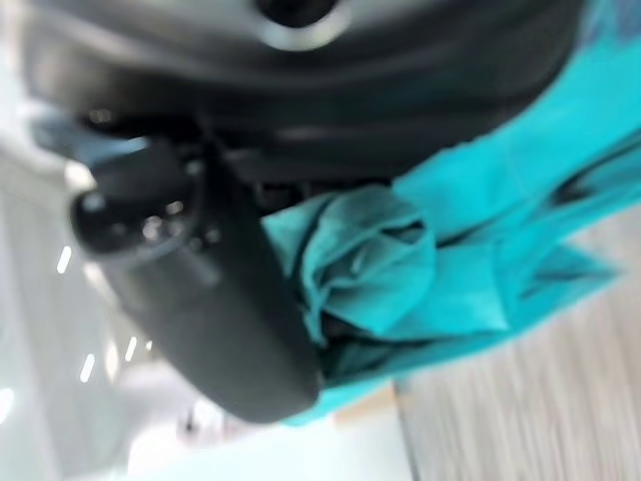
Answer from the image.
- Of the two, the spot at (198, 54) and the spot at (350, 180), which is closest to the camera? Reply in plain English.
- The spot at (198, 54) is nearer the lens.
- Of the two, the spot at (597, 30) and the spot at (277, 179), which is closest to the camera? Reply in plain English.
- The spot at (277, 179) is nearer the lens.
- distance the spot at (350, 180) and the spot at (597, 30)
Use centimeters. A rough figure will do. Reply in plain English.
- I'd say 16 cm.
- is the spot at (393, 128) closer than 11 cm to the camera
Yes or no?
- yes
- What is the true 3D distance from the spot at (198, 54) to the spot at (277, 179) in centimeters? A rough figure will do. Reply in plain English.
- It's about 4 cm.
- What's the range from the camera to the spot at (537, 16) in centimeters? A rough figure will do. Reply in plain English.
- 6 cm or so.
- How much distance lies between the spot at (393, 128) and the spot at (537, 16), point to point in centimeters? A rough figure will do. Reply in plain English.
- Somewhere around 4 cm.
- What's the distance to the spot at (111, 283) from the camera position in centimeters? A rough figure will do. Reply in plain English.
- 6 cm.
